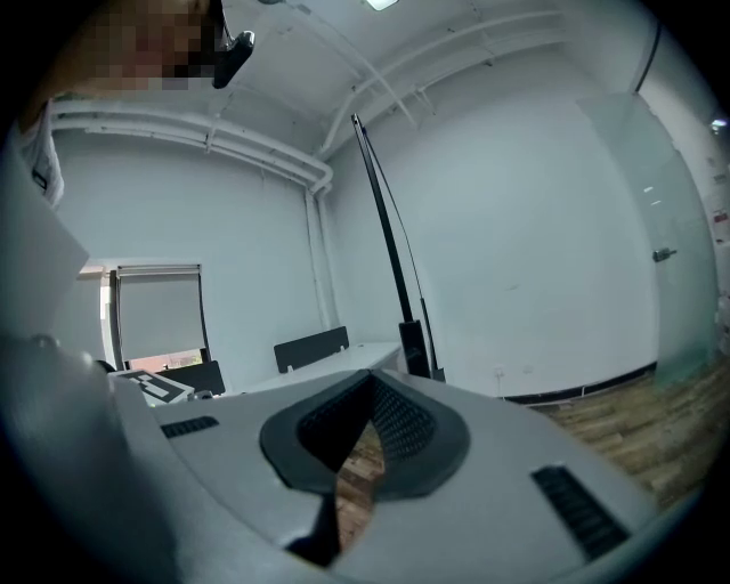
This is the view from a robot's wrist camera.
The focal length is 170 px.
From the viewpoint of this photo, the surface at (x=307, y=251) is 1.832m away.
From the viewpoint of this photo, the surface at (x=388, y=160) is 1.656m away.
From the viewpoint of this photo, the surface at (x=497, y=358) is 1.219m away.
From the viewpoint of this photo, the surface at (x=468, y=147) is 1.187m away.
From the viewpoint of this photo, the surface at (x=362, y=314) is 1.956m away.
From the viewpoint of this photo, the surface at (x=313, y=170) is 1.785m away.
